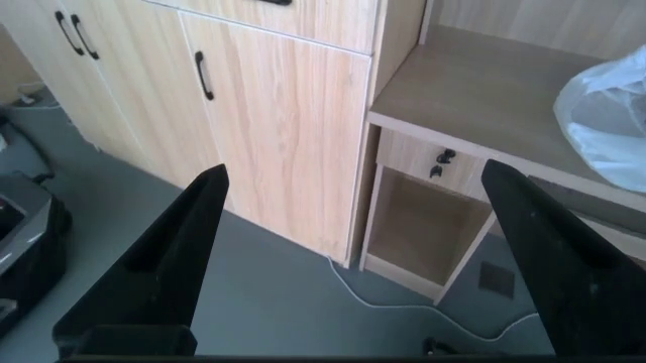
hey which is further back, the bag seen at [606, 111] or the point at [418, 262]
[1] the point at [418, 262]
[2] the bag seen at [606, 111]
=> 1
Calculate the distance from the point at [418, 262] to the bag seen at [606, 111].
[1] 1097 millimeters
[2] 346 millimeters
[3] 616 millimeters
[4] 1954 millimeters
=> 3
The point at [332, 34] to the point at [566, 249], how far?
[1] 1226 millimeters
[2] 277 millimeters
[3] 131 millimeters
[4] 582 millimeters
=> 4
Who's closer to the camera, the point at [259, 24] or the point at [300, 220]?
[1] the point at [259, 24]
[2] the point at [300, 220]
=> 1
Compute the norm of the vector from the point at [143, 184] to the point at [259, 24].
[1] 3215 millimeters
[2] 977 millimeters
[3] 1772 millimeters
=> 2
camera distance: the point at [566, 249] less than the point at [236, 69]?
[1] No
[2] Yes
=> 2
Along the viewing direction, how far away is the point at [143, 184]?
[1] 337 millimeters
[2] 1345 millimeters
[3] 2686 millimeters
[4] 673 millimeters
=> 2
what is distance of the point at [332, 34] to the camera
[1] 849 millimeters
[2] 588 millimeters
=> 2
